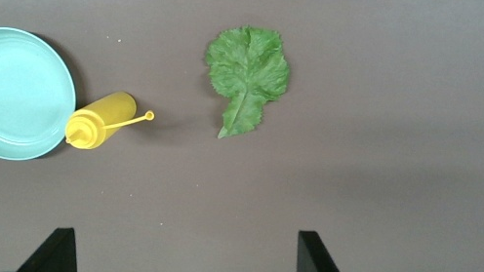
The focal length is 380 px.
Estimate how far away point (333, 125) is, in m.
0.561
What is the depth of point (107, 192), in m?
0.600
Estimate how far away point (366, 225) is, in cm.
58.7
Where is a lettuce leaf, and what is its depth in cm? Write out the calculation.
Location: (247, 74)
Edge pixels: (241, 27), (257, 124)
Apparent size = √((257 - 241)² + (124 - 27)²) = 98 px
True size ≈ 14.3 cm
Distance = focal length · true size / apparent size = 380 · 14.3 / 98 = 55.4 cm
